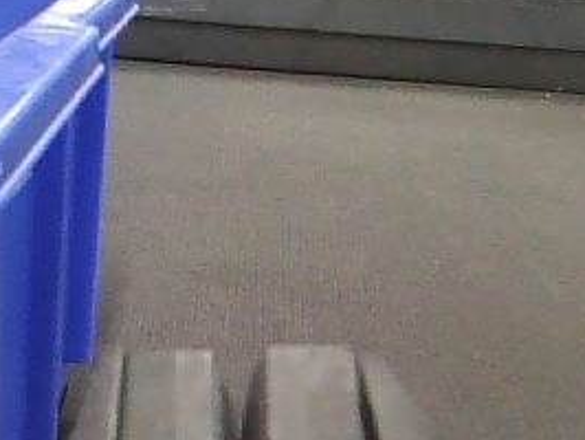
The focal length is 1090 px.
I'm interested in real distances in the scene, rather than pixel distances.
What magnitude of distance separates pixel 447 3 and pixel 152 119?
0.314 meters

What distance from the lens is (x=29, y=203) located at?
317 mm

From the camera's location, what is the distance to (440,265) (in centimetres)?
62.0

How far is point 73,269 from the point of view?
418 mm

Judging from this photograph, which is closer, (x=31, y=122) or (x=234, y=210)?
(x=31, y=122)

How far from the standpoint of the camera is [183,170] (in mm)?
736

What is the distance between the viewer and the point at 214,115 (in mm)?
861

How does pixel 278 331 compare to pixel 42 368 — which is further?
pixel 278 331

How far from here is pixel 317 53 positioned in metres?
1.018

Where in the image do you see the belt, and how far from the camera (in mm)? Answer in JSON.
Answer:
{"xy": [555, 298], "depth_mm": 593}

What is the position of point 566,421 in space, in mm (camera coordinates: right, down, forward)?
(115, 84, 478)

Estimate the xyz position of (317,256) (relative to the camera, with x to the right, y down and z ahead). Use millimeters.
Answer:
(14, 20, 619)

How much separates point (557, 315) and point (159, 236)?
222mm

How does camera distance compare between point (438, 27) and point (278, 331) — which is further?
point (438, 27)

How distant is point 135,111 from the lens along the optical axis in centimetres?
85.9

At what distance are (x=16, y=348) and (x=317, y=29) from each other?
2.361 feet

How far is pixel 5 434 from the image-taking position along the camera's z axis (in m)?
0.329

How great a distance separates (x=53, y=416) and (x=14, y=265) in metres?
0.087
